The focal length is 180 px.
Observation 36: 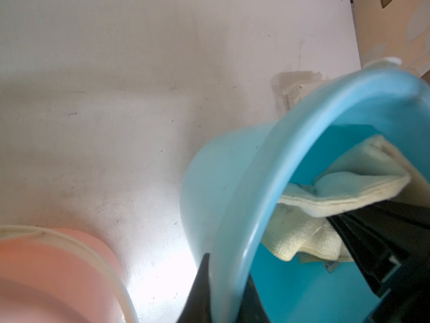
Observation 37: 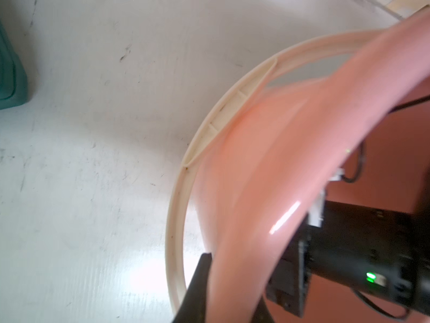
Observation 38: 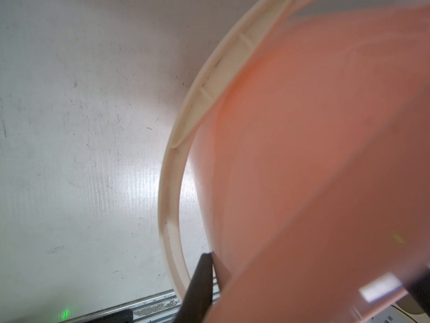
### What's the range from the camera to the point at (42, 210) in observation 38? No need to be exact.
about 9in

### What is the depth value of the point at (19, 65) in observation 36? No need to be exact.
about 10in

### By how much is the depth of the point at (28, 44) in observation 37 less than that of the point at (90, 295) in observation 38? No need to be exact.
3in

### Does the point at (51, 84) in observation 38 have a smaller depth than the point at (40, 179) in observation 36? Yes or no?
yes

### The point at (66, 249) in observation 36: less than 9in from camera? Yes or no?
yes

